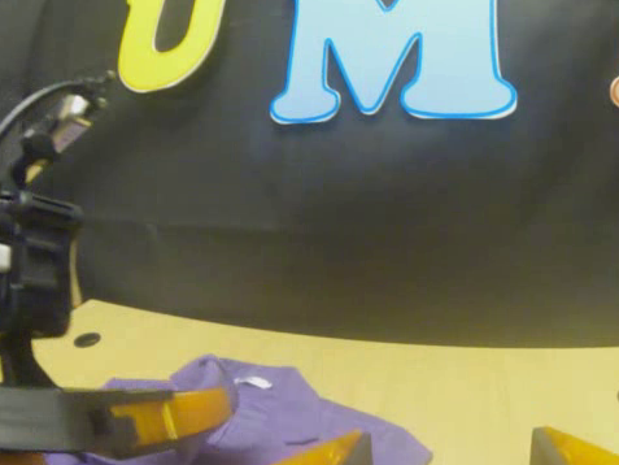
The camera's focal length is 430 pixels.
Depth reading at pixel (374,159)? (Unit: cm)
49.9 centimeters
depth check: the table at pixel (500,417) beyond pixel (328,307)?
no
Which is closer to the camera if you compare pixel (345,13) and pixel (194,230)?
pixel (345,13)
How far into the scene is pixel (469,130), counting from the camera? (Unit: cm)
44.7 centimeters
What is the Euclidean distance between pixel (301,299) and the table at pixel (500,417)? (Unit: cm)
33.6 centimeters
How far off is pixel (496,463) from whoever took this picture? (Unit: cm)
34.6 centimeters
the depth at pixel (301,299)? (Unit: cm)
61.6 centimeters
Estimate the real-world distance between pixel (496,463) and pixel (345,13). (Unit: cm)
61.6 centimeters
